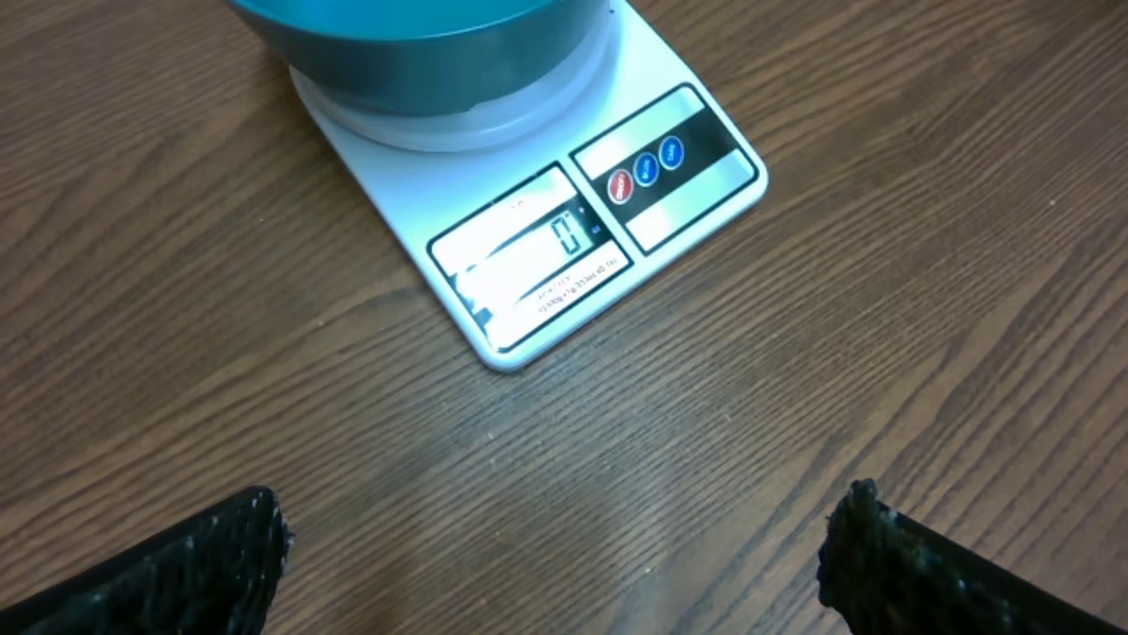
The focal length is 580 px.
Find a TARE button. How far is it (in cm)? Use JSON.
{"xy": [672, 150], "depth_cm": 25.2}
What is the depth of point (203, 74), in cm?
27.8
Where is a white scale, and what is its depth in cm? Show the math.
Position in the image: (547, 193)
Edge pixels: (393, 230), (664, 42)
Size in pixels = sqrt((664 - 393)**2 + (230 - 42)**2) = 330 px
Physical size ~ 15.1 cm
Depth = focal length * physical size / size in pixels = 580 * 15.1 / 330 = 26.5 cm
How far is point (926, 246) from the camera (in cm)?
26.5
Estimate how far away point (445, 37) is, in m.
0.165
